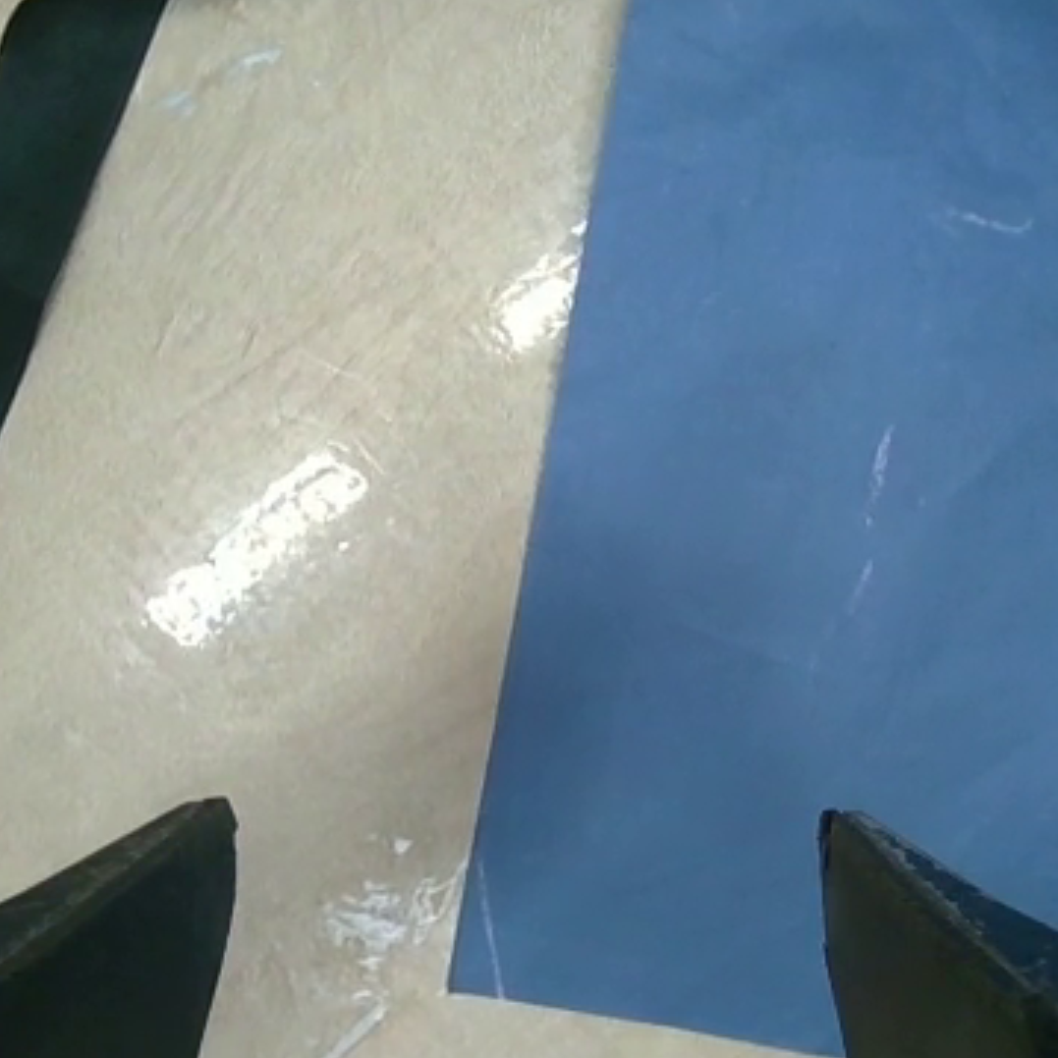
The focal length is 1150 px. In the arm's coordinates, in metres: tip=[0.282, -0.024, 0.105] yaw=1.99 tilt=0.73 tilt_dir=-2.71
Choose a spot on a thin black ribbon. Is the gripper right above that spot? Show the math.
Thin black ribbon: at (75, 45)
Going straight down, the gripper lands at: (544, 708)
Error right in the picture ≈ -0.090 m
Error up in the picture ≈ 0.129 m
Picture right, in the arm's axes = (cos(yaw), sin(yaw)) = (cos(1.99), sin(1.99)) = (-0.407, 0.913)
Picture up, in the arm's axes = (-sin(yaw), cos(yaw)) = (-0.913, -0.407)
Move = error right * picture right + error up * picture up = -0.090 * (-0.407, 0.913) + 0.129 * (-0.913, -0.407) = (-0.081, -0.135) m
Target = tip + move = (0.282, -0.024) + (-0.081, -0.135) = (0.201, -0.159) m
Length of the move = sqrt((-0.081)^2 + (-0.135)^2) = 0.157 m
Lined up (within 0.02 m)? 0.157 >= 0.02, so no
